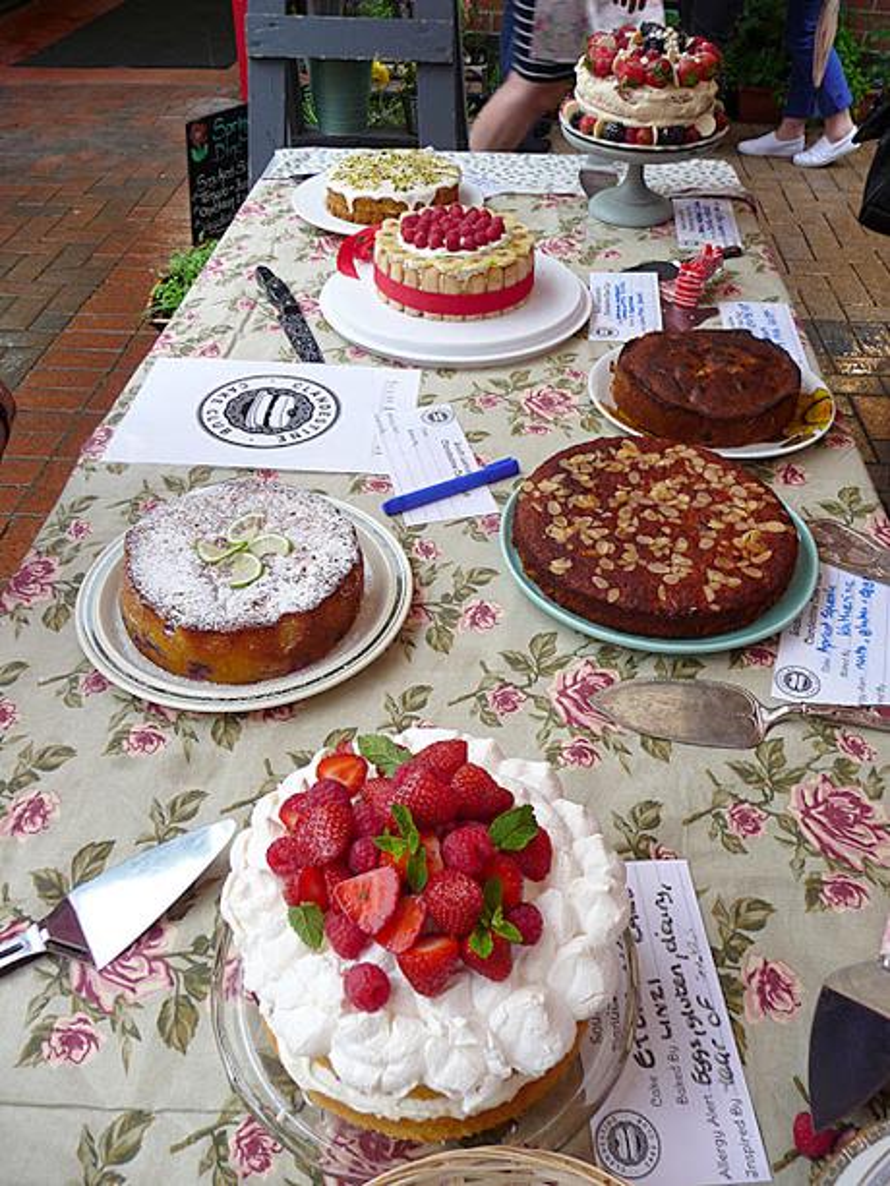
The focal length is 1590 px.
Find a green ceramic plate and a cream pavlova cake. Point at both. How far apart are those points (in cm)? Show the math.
Green ceramic plate: pixel (676, 645), depth ≈ 128.4 cm
Cream pavlova cake: pixel (424, 931), depth ≈ 97.2 cm
Difference in the image plane ≈ 25.8 cm
Depth difference = 128.4 - 97.2 = 31.2 cm
Distance = √(difference in the image plane² + depth difference²) = √(25.8² + 31.2²) = 40.5 cm
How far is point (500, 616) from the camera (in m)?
1.34
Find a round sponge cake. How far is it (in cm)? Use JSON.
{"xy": [231, 598], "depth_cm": 123.2}
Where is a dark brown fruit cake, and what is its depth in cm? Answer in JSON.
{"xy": [654, 538], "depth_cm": 133.3}
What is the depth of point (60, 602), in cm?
132.7
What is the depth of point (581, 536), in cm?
133.2
